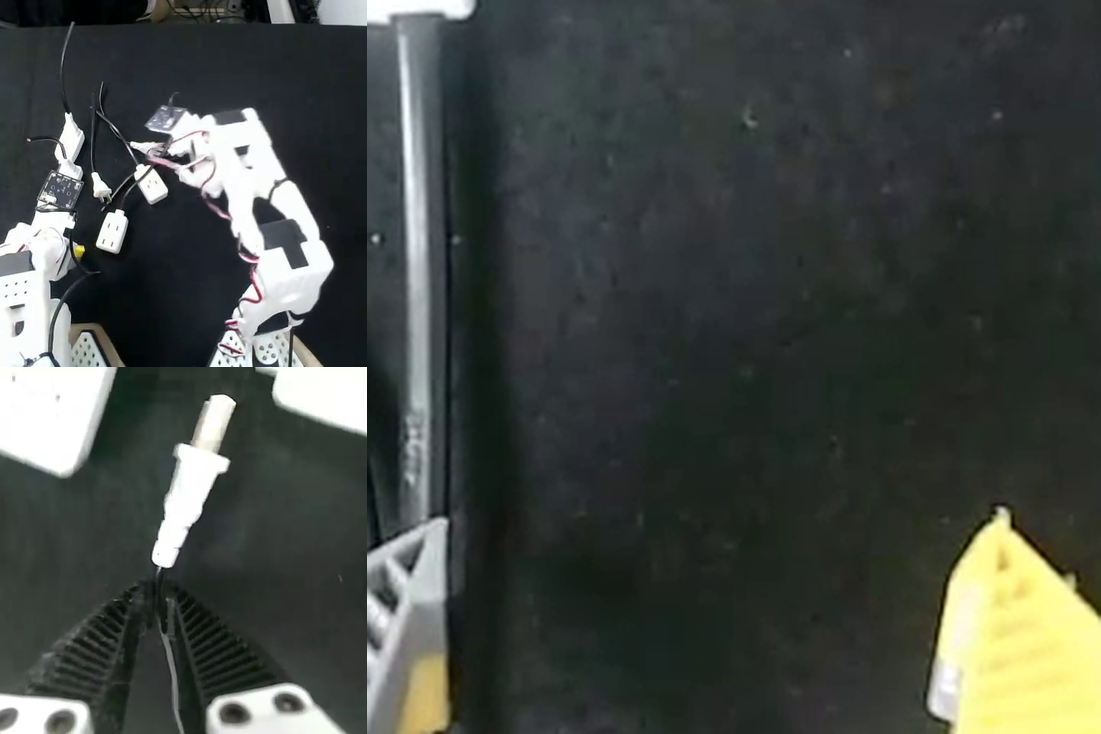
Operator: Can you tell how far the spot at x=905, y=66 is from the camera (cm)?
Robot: The spot at x=905, y=66 lies at roughly 12.3 centimeters from the camera.
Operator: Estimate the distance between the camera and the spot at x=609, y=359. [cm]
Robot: Seen from the camera, the spot at x=609, y=359 lies at a depth of 12.7 centimeters.
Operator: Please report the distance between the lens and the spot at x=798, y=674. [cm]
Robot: From the viewpoint of this photo, the spot at x=798, y=674 is 12.8 centimeters away.
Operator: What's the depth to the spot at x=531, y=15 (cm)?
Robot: In this image, the depth of the spot at x=531, y=15 is roughly 12.5 centimeters.
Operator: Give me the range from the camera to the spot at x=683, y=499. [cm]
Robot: The picture puts the spot at x=683, y=499 at a depth of 12.7 centimeters.
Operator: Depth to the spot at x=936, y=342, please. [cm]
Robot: The range from the camera to the spot at x=936, y=342 is 12.4 centimeters.
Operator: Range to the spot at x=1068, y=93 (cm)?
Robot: The depth of the spot at x=1068, y=93 is 12.2 centimeters.
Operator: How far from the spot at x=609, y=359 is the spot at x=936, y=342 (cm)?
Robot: The distance from the spot at x=936, y=342 to the spot at x=609, y=359 is 3.1 centimeters.
